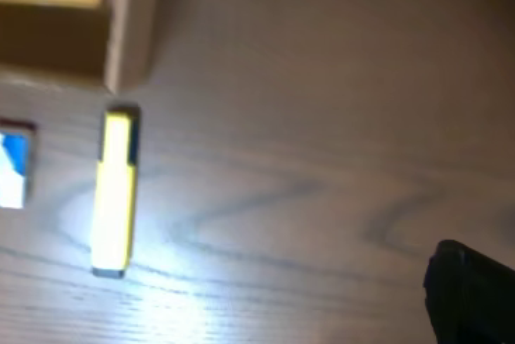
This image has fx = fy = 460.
**Jaw opening for the yellow highlighter at (116, 175)?**
I'd estimate 2.7 cm.

**Tell me the distance from the viewpoint to the yellow highlighter at (116, 175).**
31.2 cm, roughly.

**The yellow highlighter at (116, 175), length end to end?**
around 12.3 cm

